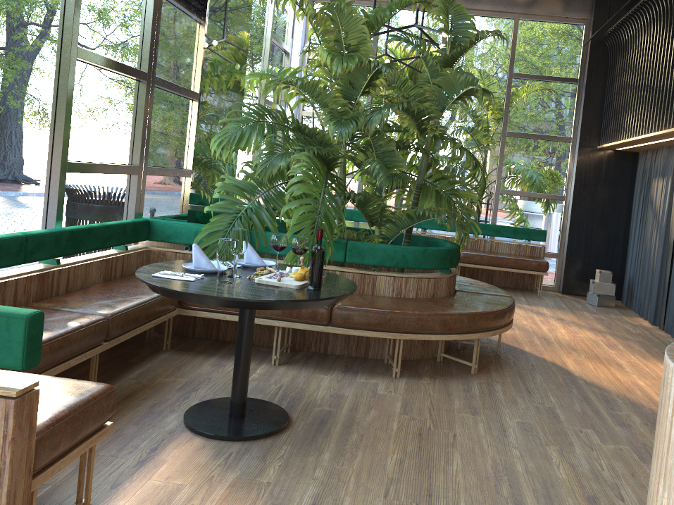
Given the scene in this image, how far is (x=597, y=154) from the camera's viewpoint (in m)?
8.08

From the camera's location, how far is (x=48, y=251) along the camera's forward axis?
144 inches

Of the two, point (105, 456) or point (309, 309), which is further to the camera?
point (309, 309)

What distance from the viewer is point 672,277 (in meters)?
6.32

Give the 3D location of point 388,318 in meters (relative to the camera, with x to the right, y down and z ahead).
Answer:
(0.34, 0.43, 4.13)

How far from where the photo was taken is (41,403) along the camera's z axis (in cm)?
221

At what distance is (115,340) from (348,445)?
1378 mm

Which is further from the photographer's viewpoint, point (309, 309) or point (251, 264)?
point (309, 309)

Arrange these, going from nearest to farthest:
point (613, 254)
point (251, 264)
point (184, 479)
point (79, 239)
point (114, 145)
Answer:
1. point (184, 479)
2. point (251, 264)
3. point (79, 239)
4. point (114, 145)
5. point (613, 254)

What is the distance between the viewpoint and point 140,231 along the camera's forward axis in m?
4.68

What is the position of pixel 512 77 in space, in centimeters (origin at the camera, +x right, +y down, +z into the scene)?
(242, -241, 832)

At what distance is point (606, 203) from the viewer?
8.14m

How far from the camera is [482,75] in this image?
844 centimetres

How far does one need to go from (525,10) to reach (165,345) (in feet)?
21.5

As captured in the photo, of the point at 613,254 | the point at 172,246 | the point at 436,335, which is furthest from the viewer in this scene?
the point at 613,254

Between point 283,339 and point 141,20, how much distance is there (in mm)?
2584

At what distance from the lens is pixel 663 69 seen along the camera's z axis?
589 centimetres

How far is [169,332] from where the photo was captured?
14.7 feet

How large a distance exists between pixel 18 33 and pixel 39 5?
0.78ft

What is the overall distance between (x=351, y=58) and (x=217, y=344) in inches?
91.8

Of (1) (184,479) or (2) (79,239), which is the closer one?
(1) (184,479)

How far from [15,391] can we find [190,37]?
138 inches

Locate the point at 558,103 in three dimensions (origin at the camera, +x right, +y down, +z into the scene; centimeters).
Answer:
(307, -206, 831)
